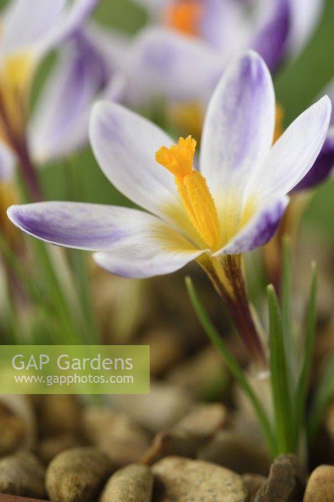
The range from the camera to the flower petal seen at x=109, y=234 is 16.2 cm.
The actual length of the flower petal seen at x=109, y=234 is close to 3.1 cm.
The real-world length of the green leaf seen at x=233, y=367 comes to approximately 3.5 cm.
